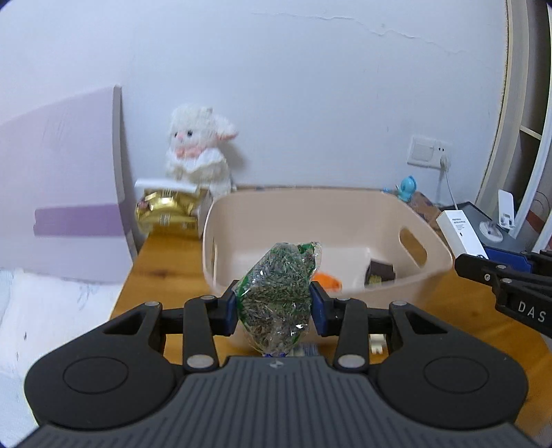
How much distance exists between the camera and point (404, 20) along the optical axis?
0.45 m

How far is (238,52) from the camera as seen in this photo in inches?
19.41

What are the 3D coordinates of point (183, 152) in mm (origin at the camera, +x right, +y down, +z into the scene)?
(-197, -151, 501)

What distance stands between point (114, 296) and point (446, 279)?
82.4cm

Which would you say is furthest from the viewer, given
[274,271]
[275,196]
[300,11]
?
[300,11]

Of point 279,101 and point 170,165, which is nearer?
point 170,165

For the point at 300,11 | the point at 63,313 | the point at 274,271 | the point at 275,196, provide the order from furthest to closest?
the point at 63,313
the point at 300,11
the point at 275,196
the point at 274,271

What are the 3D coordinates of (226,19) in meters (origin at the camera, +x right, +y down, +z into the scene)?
(-0.115, -0.471, 0.443)

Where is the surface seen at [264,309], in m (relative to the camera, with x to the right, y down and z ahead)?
(-0.007, 0.042, 0.124)

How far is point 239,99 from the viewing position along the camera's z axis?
557mm

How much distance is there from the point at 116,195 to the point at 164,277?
312 millimetres

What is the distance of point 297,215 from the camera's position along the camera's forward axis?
1.348 ft

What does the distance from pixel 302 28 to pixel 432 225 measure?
571 millimetres

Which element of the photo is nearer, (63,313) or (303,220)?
(303,220)

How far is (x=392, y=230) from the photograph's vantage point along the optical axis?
16.09 inches

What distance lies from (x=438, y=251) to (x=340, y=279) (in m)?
0.16

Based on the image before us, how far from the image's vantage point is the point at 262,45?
1.605 feet

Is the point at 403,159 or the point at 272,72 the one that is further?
the point at 403,159

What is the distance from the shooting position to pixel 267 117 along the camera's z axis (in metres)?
0.59

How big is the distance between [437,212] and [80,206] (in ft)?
3.21

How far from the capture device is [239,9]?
0.43 m

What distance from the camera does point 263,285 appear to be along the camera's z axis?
126mm

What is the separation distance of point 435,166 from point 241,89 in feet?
2.04
